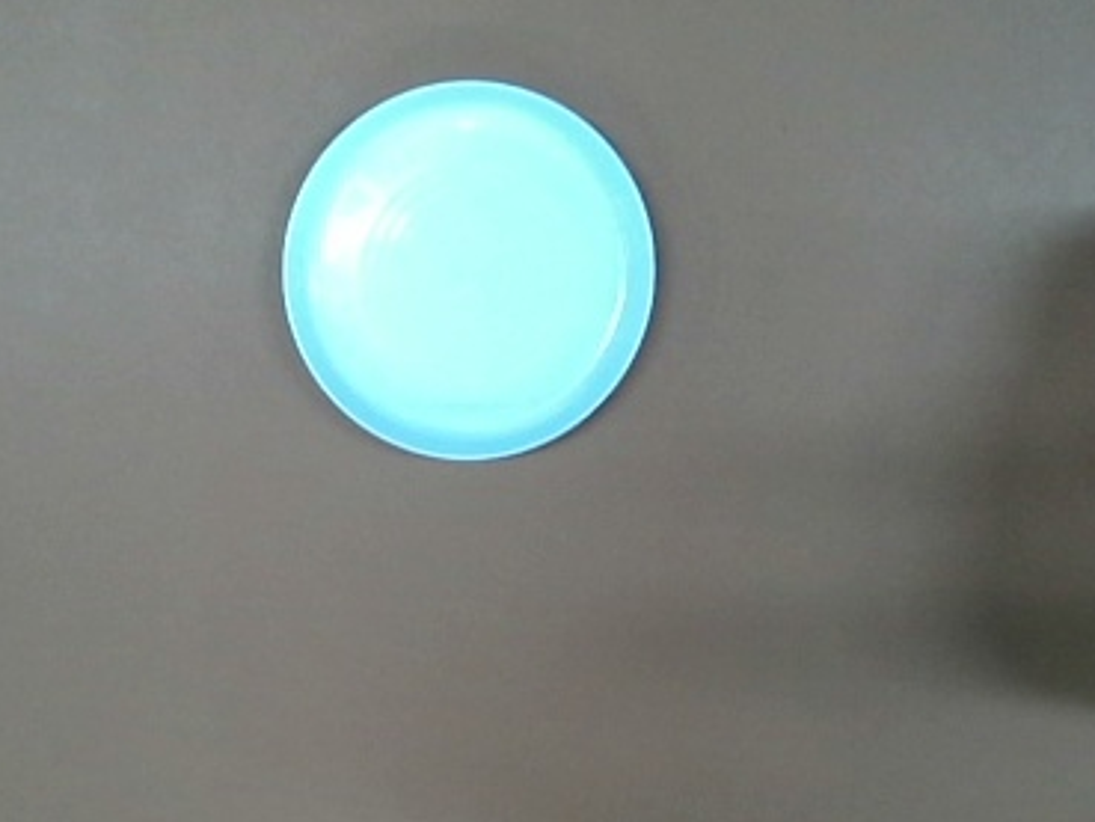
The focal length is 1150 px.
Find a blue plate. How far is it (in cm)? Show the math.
Location: (467, 232)
Opposite edges: (470, 81), (470, 458)
Size in pixels = 458 - 81 = 377 px
Actual size: about 18.6 cm
Depth = focal length * actual size / size in pixels = 1150 * 18.6 / 377 = 56.7 cm
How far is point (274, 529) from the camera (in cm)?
61.9
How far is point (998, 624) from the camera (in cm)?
60.9
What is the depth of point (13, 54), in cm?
58.3
